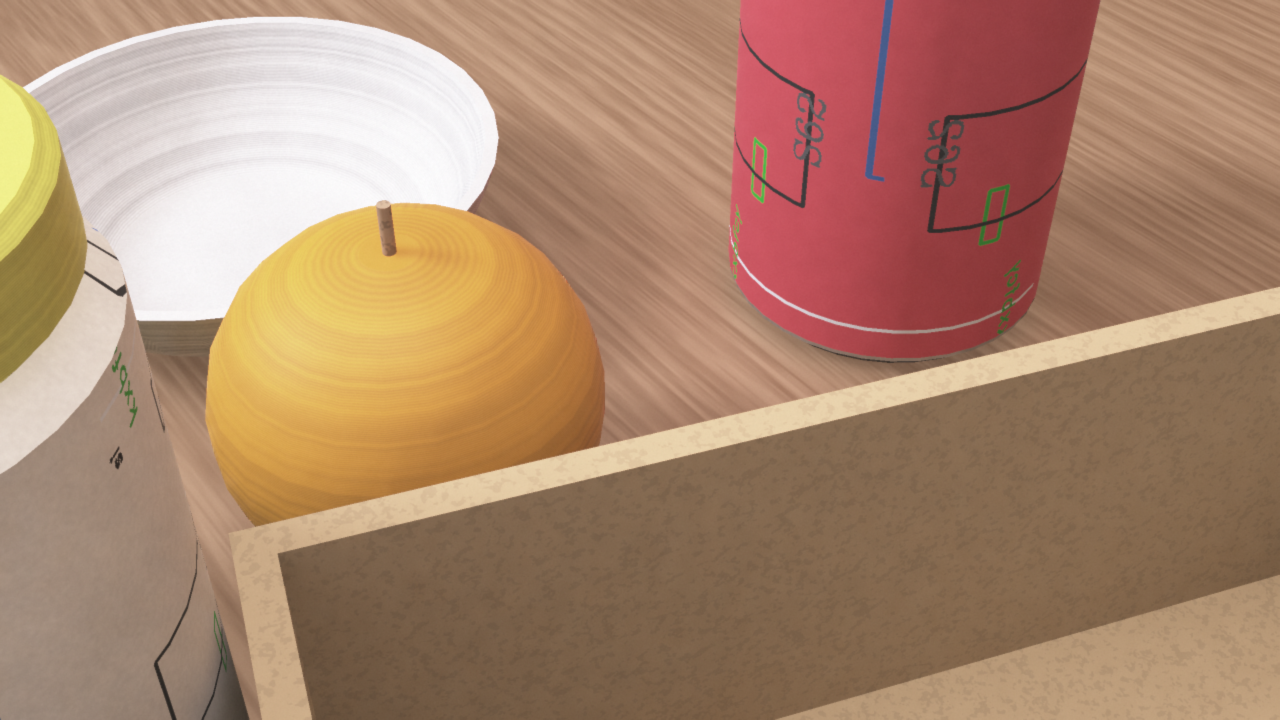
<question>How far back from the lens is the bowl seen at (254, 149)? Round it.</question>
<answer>Somewhere near 40cm.</answer>
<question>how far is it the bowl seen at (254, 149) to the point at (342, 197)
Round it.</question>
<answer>I get 3cm.</answer>
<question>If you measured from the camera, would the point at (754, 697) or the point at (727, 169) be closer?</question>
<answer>Closer: the point at (754, 697)</answer>
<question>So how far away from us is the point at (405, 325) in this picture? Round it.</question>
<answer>Around 26cm.</answer>
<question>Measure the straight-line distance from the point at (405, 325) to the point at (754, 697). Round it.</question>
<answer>roughly 9cm</answer>
